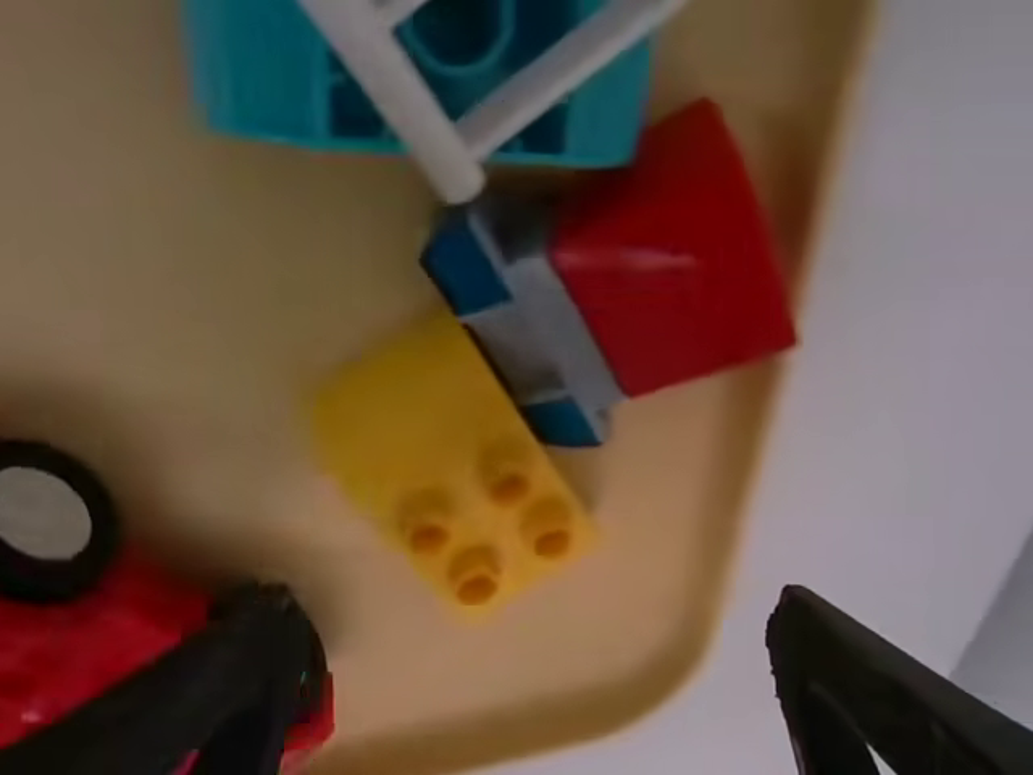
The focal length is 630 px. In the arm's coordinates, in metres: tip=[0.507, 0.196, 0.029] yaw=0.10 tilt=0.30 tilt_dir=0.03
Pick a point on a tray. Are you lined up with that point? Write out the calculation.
Tray: pixel (196, 275)
Where the gripper would land: (496, 530)
Error right in the picture ≈ -0.043 m
Error up in the picture ≈ 0.045 m
Picture right, in the arm's axes = (cos(yaw), sin(yaw)) = (cos(0.10), sin(0.10)) = (0.995, 0.100)
Picture up, in the arm's axes = (-sin(yaw), cos(yaw)) = (-0.100, 0.995)
Move = error right · picture right + error up · picture up = -0.043 · (0.995, 0.100) + 0.045 · (-0.100, 0.995) = (-0.047, 0.040) m
Goal = tip + move = (0.507, 0.196) + (-0.047, 0.040) = (0.460, 0.236) m
Distance to move = √((-0.047)² + 0.040²) = 0.062 m
Lined up (within 0.02 m)? 0.062 ≥ 0.02, so no
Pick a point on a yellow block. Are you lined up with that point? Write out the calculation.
Yellow block: pixel (425, 439)
Where the gripper would land: (496, 530)
Error right in the picture ≈ -0.010 m
Error up in the picture ≈ 0.018 m
Picture right, in the arm's axes = (cos(yaw), sin(yaw)) = (cos(0.10), sin(0.10)) = (0.995, 0.100)
Picture up, in the arm's axes = (-sin(yaw), cos(yaw)) = (-0.100, 0.995)
Move = error right · picture right + error up · picture up = -0.010 · (0.995, 0.100) + 0.018 · (-0.100, 0.995) = (-0.012, 0.017) m
Goal = tip + move = (0.507, 0.196) + (-0.012, 0.017) = (0.495, 0.213) m
Distance to move = √((-0.012)² + 0.017²) = 0.021 m
Lined up (within 0.02 m)? 0.021 ≥ 0.02, so no
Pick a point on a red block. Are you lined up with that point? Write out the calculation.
Red block: pixel (665, 262)
Where the gripper would land: (496, 530)
Error right in the picture ≈ 0.026 m
Error up in the picture ≈ 0.049 m
Picture right, in the arm's axes = (cos(yaw), sin(yaw)) = (cos(0.10), sin(0.10)) = (0.995, 0.100)
Picture up, in the arm's axes = (-sin(yaw), cos(yaw)) = (-0.100, 0.995)
Move = error right · picture right + error up · picture up = 0.026 · (0.995, 0.100) + 0.049 · (-0.100, 0.995) = (0.021, 0.051) m
Goal = tip + move = (0.507, 0.196) + (0.021, 0.051) = (0.528, 0.247) m
Distance to move = √(0.021² + 0.051²) = 0.055 m
Lined up (within 0.02 m)? 0.055 ≥ 0.02, so no
